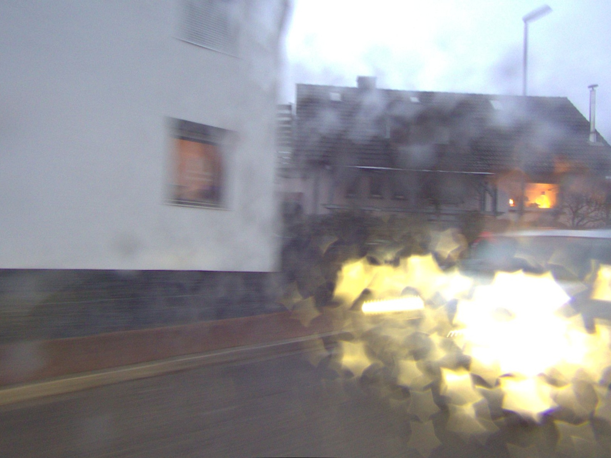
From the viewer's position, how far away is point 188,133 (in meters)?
5.98

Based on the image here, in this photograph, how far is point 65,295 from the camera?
4.93 metres

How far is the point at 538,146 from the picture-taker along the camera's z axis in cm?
1763

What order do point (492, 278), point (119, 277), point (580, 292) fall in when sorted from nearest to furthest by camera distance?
point (580, 292)
point (492, 278)
point (119, 277)

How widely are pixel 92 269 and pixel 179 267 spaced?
118 centimetres

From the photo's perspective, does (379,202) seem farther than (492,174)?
Yes

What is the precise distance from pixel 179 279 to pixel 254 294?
4.41ft

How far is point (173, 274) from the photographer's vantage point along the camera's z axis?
5.75 meters

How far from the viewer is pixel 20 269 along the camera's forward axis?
15.4ft

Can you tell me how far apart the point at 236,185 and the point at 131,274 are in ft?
6.94

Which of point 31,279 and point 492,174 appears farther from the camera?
point 492,174

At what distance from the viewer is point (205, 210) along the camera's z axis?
19.8 ft

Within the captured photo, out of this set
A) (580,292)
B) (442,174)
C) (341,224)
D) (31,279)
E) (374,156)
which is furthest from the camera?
(374,156)

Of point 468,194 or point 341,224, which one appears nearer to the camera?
point 341,224

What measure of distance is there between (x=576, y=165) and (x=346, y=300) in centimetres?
1490

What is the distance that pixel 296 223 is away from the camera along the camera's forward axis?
45.6ft

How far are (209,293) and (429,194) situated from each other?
9.93m

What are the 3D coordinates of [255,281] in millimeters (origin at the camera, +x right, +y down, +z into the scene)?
(-876, 872, 6544)

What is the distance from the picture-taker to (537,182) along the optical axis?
1732 centimetres

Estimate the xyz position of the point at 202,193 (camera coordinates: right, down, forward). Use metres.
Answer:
(-1.70, -0.56, 6.21)

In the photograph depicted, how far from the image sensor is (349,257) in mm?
11391

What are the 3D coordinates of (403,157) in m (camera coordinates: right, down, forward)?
(4.20, -2.98, 16.29)

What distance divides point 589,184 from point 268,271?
14.4 meters
